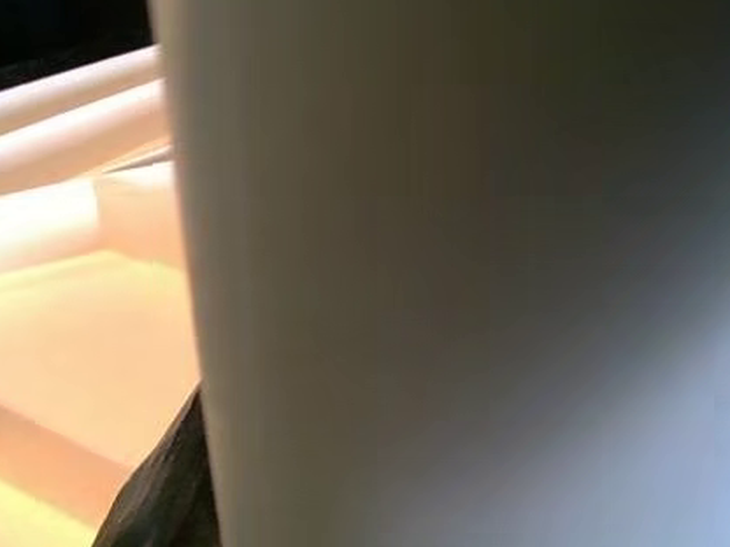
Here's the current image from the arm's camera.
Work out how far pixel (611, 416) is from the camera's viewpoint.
It's about 5.4 cm away.
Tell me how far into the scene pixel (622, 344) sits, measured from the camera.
Close to 5.2 cm.
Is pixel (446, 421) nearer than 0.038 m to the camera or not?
no
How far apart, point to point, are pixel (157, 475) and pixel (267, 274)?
~2.8 cm
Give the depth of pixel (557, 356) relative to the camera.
Its depth is about 5.2 cm.
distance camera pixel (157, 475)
Around 7.0 cm.
